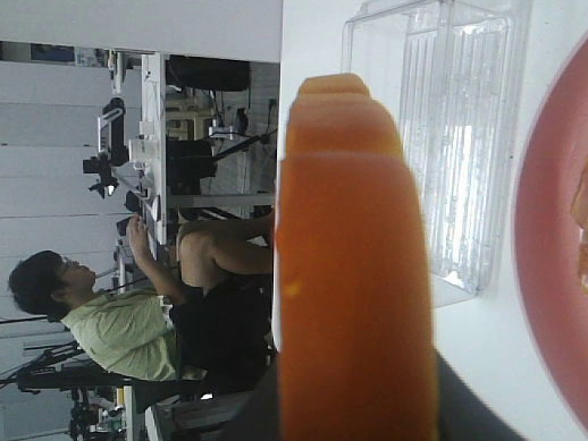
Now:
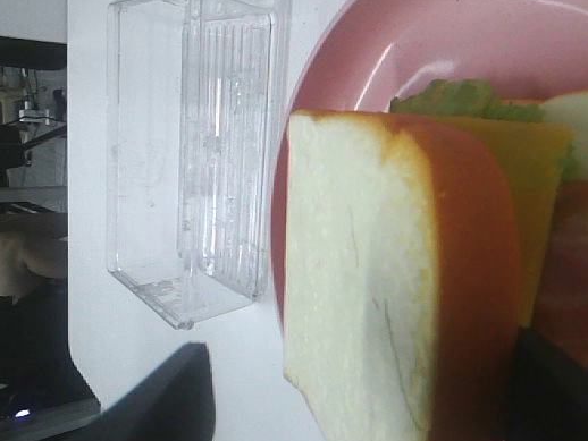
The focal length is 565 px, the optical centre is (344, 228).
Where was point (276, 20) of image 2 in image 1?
[513, 23]
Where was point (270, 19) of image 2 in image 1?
[507, 22]
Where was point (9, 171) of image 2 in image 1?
[201, 181]
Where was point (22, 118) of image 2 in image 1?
[212, 134]
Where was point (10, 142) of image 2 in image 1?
[204, 155]
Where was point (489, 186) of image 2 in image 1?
out of view
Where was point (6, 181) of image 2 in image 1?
[199, 189]
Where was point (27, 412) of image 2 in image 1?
[211, 396]
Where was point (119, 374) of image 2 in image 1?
hidden
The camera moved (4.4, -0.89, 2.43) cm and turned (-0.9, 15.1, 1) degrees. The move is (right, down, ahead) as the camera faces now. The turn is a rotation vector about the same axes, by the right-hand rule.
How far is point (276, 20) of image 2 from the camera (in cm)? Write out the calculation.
Same point in image 1: (513, 23)
Lens distortion: small
With the camera's turn undone = (513, 23) rotated by (0.9, -15.1, -1) degrees = (356, 20)
Parallax in x = 356 − 276 = 80 px
Pixels from centre = 356 − 344 = 12 px
Depth = (focal length × move right − pixels from centre × move ahead) ÷ parallax = (565 × 4.4 − 12 × 2.43) ÷ 80 = (2486 − 29.16) ÷ 80 = 2456.84 ÷ 80 = 30.7 cm
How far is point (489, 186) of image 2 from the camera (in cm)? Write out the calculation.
Same point in image 1: out of view, so can't triangulate
Depth ≈ 10.6 cm
